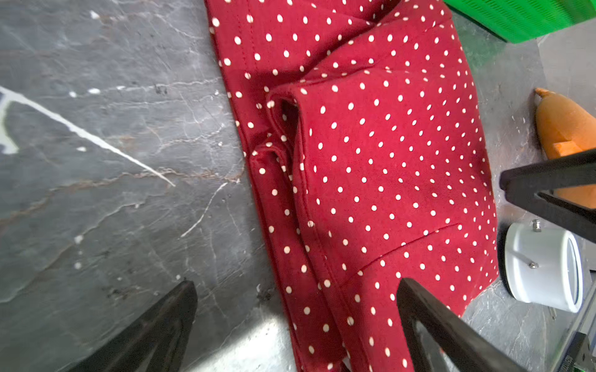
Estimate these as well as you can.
Looking through the camera, the red cloth at (352, 93) is about 5 in away.
Viewed through the wrist-mounted camera, the red cloth at (352, 93) is displaced vertically from the gripper's boresight by 3 in up.
